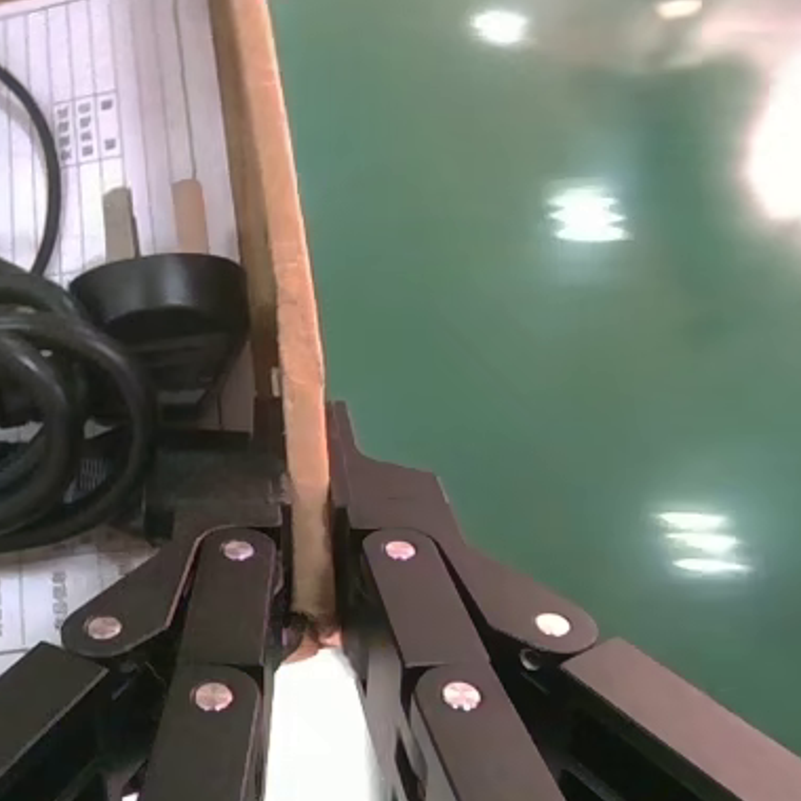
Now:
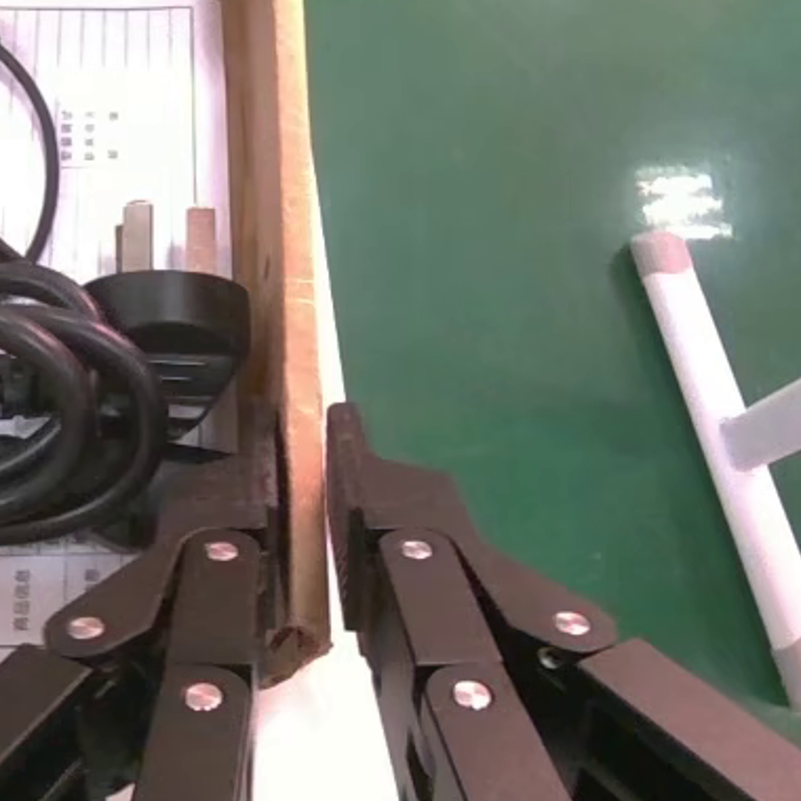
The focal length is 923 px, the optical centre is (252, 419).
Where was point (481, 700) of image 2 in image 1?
on the gripper
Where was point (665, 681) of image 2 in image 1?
on the gripper
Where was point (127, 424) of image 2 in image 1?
moved
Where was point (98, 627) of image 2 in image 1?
on the gripper
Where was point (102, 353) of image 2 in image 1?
moved
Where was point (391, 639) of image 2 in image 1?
on the gripper
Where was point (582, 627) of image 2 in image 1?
on the gripper
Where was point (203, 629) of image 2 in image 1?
on the gripper
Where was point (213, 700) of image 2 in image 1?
on the gripper
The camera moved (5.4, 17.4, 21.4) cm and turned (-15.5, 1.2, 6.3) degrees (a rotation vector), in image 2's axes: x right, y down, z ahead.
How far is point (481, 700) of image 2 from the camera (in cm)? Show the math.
In image 1: it moves with the camera, so can't triangulate
Estimated depth ≈ 8.6 cm
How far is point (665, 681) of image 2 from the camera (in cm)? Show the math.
In image 1: it moves with the camera, so can't triangulate
Estimated depth ≈ 9.0 cm
